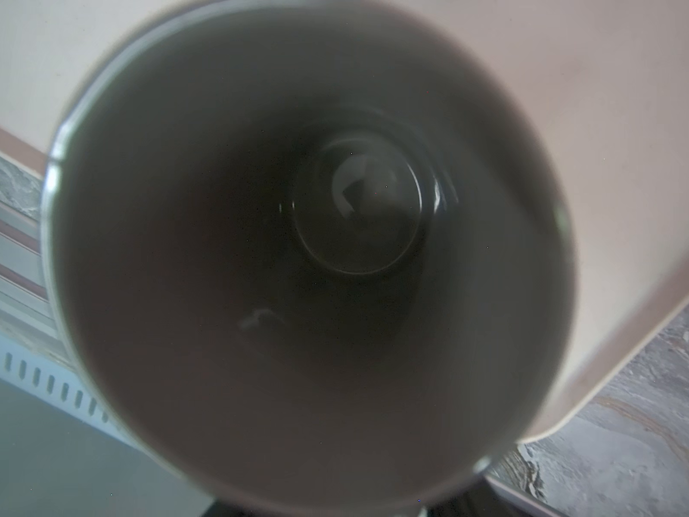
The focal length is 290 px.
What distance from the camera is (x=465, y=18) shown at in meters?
0.121

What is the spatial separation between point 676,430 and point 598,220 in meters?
0.138

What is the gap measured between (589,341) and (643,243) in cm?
5.4

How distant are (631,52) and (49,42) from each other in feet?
0.883

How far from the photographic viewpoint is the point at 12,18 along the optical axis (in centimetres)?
14.7

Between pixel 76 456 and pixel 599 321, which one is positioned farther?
pixel 76 456

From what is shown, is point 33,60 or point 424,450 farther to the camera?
point 33,60

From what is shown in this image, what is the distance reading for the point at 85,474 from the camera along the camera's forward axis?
0.810 feet

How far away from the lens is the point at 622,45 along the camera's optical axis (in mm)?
115

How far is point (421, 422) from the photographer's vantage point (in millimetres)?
68

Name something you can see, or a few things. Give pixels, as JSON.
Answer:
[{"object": "dark grey mug", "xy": [208, 358]}]

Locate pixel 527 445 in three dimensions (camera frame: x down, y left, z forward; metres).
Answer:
(0.112, -0.118, 0.184)

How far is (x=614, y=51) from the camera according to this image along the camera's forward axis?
0.381 ft

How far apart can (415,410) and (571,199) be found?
0.128m

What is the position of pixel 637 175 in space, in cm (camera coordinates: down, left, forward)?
(-3.6, -13.6, 12.8)

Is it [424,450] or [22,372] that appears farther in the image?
[22,372]

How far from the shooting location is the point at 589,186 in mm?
133

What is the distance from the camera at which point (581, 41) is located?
0.117 meters
